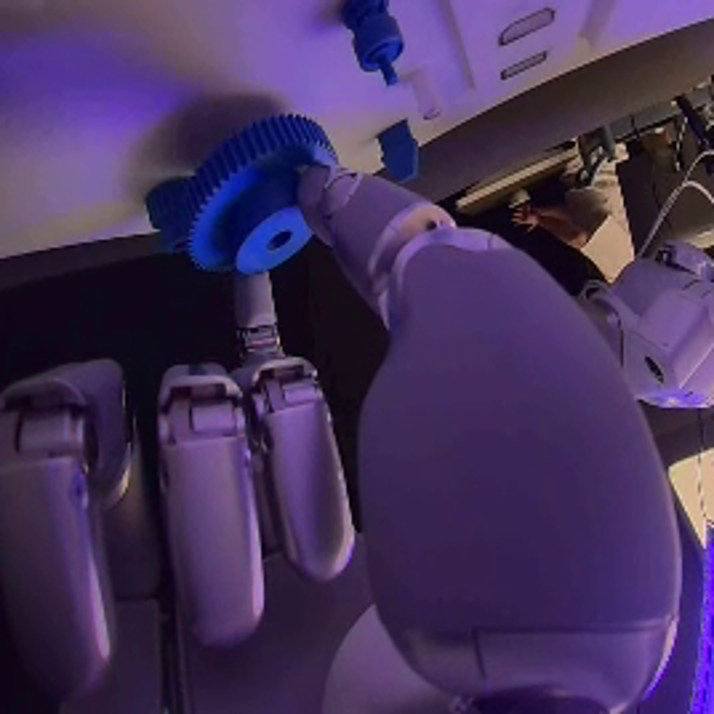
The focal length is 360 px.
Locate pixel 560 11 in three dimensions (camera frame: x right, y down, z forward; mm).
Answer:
(79, -105, 99)

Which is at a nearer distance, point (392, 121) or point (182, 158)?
point (182, 158)

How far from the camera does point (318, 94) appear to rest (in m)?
0.124

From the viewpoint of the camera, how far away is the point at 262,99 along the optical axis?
111 millimetres

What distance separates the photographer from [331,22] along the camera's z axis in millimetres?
87

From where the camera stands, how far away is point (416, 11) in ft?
0.308

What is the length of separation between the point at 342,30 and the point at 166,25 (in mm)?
54

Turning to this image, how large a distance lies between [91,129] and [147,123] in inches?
0.72

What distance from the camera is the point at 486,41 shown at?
11.0 cm

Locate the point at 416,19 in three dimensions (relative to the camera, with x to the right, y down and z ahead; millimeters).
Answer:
(20, -90, 98)

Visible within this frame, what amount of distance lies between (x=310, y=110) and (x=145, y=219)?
0.091 metres

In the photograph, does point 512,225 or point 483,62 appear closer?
point 483,62

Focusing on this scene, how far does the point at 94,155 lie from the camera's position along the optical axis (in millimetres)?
89

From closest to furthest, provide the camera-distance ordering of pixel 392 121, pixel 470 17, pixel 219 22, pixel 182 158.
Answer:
pixel 219 22
pixel 470 17
pixel 182 158
pixel 392 121

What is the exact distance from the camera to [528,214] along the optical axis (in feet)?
5.991

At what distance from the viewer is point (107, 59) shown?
0.060m

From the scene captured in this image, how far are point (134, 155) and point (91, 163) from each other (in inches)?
0.61

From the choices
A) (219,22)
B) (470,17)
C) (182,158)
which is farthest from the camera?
(182,158)

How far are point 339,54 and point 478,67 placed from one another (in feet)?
0.225

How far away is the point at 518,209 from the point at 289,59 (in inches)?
84.13

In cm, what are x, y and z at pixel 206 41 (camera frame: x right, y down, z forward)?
(-3.9, -6.4, 7.3)

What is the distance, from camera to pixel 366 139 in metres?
0.190

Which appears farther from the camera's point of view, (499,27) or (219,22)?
(499,27)
